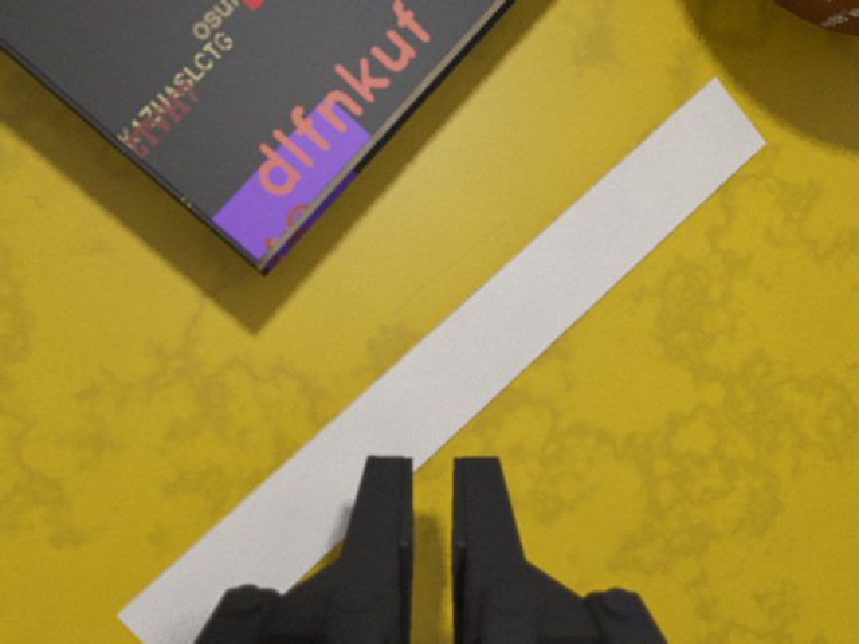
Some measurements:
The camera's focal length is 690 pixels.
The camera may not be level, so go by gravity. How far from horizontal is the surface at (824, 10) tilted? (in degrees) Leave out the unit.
75
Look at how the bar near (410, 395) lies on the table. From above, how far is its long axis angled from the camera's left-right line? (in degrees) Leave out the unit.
41
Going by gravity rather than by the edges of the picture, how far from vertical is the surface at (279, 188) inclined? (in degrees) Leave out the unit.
90
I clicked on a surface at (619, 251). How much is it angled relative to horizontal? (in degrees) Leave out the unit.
0
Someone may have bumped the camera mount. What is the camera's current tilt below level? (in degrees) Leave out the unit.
80
